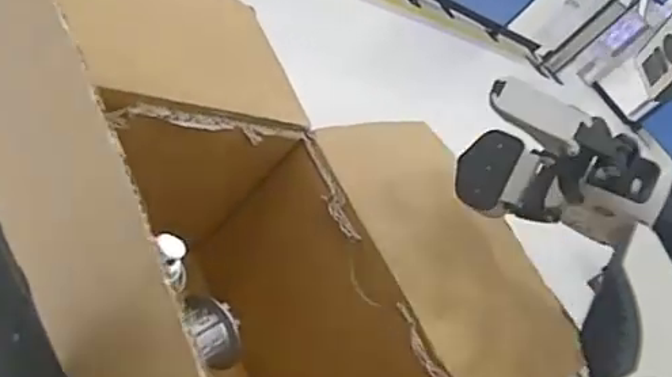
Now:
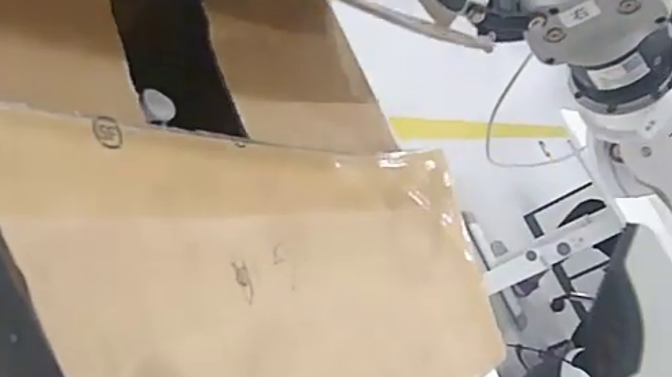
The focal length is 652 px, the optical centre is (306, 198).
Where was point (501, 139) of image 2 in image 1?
hidden
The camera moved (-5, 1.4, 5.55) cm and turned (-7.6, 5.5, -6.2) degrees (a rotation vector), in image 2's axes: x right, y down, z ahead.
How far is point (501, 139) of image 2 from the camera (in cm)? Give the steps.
Same point in image 1: hidden, so can't triangulate
Depth ≈ 357.4 cm
